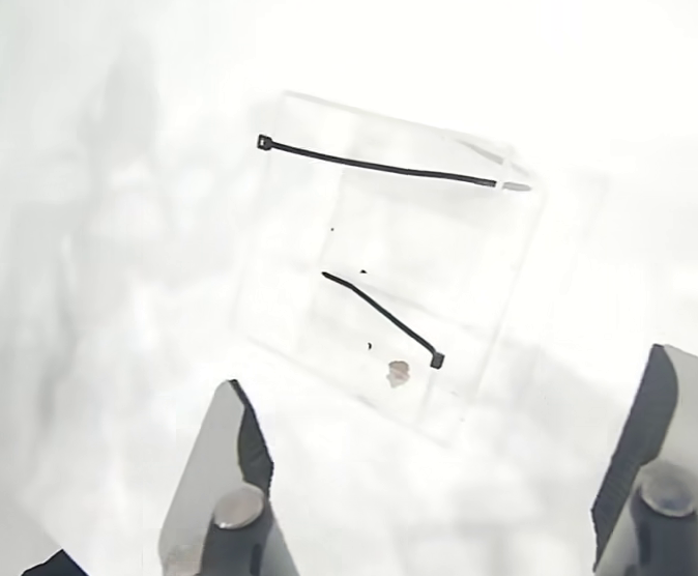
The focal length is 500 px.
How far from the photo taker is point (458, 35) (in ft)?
0.66

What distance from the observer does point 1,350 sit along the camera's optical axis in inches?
15.59

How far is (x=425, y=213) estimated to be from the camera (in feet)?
0.68

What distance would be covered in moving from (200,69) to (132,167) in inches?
2.76

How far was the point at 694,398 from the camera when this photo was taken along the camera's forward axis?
78 mm

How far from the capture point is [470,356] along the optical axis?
19.5 centimetres

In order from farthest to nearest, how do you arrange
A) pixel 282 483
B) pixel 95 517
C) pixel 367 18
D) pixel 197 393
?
1. pixel 95 517
2. pixel 197 393
3. pixel 282 483
4. pixel 367 18

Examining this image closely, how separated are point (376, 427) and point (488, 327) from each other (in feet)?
0.23

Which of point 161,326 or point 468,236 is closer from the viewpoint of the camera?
point 468,236

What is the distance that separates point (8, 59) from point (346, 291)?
0.32m

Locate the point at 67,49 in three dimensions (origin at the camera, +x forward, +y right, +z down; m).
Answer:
(0.355, -0.173, -0.146)

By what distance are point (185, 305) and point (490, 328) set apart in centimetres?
17.3

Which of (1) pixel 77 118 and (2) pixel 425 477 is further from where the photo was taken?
(1) pixel 77 118

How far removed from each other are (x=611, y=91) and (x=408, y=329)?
119mm

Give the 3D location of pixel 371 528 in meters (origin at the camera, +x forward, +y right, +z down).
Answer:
(0.221, 0.008, 0.110)

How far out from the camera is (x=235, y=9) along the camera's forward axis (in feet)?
0.90

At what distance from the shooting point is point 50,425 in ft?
1.19

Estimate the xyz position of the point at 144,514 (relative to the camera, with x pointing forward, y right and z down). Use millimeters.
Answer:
(310, -120, 134)

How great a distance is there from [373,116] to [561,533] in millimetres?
187

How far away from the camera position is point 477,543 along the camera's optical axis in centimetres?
19.0

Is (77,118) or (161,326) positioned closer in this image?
(161,326)

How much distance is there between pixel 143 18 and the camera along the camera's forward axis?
31.5 centimetres

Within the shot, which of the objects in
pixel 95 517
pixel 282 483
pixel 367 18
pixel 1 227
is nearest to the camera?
pixel 367 18
